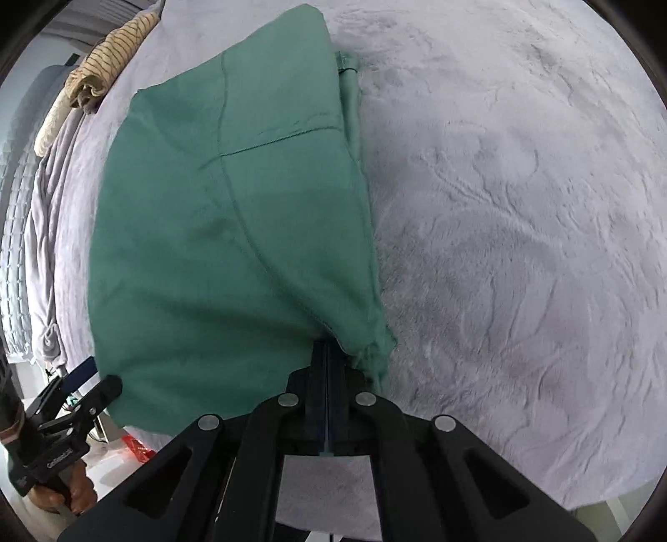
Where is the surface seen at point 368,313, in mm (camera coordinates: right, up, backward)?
(17, -12, -109)

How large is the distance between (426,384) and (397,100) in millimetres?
157

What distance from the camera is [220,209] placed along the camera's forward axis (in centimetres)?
12.1

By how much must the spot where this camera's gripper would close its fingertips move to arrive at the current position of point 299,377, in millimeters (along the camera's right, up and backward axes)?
(-12, 0, 32)

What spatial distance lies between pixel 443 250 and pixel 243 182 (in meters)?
0.102

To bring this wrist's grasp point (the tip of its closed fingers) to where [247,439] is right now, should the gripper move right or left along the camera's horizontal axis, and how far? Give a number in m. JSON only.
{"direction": "left", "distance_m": 0.023}

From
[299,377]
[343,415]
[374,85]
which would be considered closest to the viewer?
[343,415]

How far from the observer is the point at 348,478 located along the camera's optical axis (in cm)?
13.7

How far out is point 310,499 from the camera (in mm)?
146

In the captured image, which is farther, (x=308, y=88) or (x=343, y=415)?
(x=308, y=88)

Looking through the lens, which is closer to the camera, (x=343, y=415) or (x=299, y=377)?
(x=343, y=415)

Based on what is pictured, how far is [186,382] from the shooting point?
0.140m

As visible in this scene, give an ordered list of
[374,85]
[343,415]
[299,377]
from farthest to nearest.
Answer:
[374,85], [299,377], [343,415]

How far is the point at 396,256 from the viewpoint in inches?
4.75

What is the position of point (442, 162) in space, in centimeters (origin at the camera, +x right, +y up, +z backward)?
(5.7, 6.1, -10.9)

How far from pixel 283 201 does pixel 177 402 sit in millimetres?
147

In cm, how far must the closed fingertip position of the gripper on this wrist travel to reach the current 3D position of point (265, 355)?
3.4

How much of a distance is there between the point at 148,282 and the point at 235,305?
7.0cm

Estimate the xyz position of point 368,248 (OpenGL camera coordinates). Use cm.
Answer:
(1.8, 1.6, -11.1)

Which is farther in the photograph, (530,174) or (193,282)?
(193,282)

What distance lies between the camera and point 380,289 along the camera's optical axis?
121mm

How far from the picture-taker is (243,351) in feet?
0.438

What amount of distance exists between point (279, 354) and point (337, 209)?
7.7cm

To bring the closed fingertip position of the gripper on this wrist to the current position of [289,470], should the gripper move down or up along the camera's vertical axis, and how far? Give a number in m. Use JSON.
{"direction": "down", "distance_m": 0.097}

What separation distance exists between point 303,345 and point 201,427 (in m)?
0.070

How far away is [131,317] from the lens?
0.141 meters

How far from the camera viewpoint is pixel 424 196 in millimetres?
114
